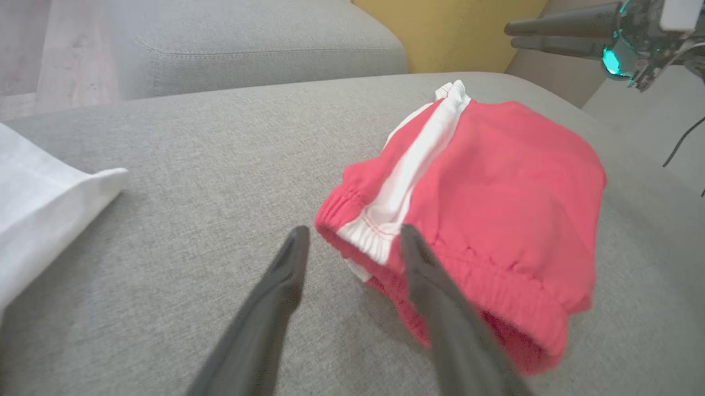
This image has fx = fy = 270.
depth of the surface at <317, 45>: 19.3 in.
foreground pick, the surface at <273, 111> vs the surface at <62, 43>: The surface at <273, 111>.
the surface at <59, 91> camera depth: 30.1 in.
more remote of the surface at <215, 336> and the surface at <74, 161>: The surface at <74, 161>.
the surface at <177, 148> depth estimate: 7.4 in.
